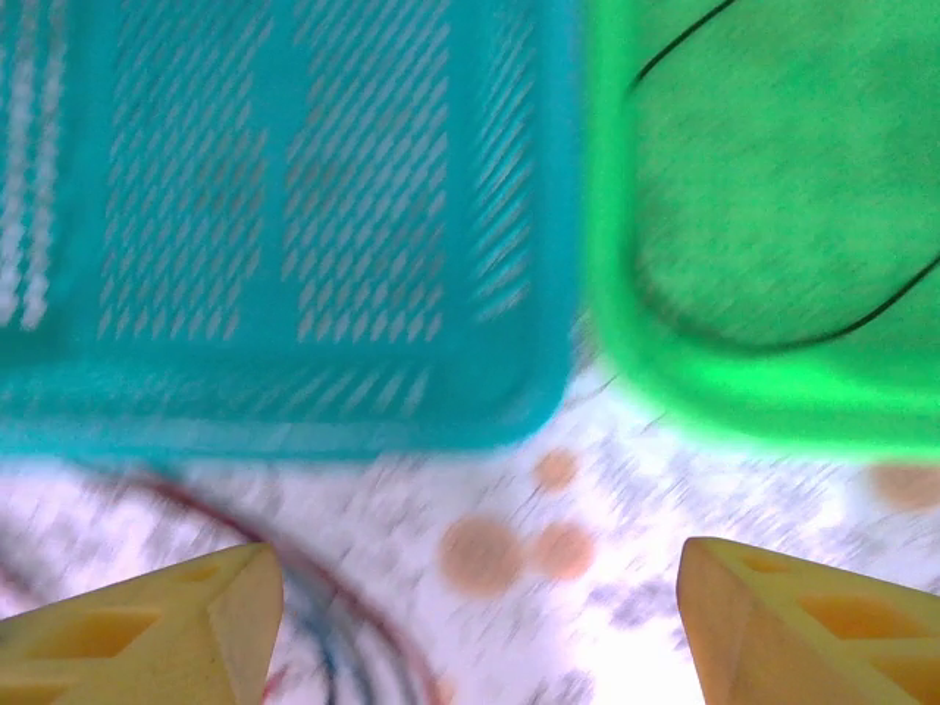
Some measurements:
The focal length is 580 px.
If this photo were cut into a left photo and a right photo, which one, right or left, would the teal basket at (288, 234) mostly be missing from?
right

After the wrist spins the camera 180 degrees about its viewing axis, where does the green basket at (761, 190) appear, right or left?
left

